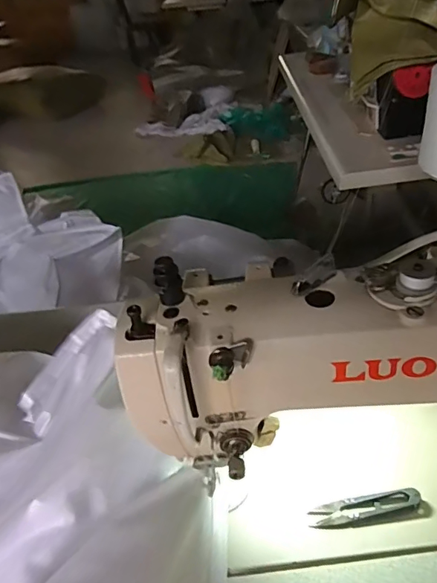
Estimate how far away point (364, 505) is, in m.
0.444
